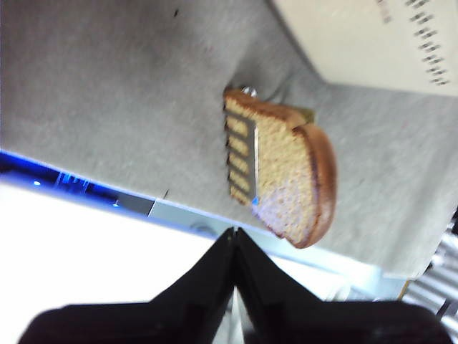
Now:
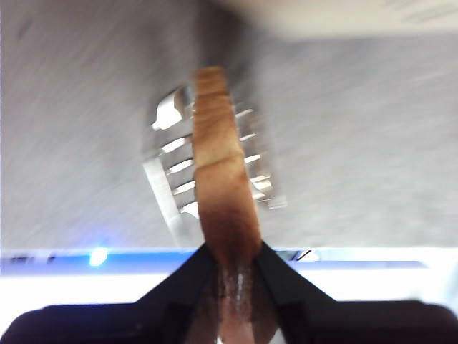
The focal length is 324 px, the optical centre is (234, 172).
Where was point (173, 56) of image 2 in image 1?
[259, 63]
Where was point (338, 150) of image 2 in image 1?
hidden
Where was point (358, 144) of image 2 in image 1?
hidden
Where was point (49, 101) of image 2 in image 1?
[179, 64]
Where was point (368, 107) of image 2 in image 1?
[344, 140]
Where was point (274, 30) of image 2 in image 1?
[315, 68]
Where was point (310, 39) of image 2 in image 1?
[329, 82]
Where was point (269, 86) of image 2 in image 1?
[301, 105]
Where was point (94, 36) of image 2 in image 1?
[223, 30]
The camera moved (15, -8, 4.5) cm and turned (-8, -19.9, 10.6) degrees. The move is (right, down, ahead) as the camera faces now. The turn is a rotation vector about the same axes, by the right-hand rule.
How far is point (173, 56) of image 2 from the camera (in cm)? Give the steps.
In image 1: (259, 63)
Lens distortion: small
Without the rotation = (259, 63) rotated by (8, 19.9, -10.6) degrees = (356, -17)
Shift in x = 356 − 173 = 183 px
Pixels from centre = 356 − 234 = 122 px
Depth = (focal length × move right − pixels from centre × move ahead) / shift = (324 × 15 − 122 × 4.5) / 183 = (4860 − 549) / 183 = 4311 / 183 = 23.6 cm
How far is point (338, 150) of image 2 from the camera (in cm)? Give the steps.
In image 1: hidden, so can't triangulate
Depth ≈ 32.4 cm
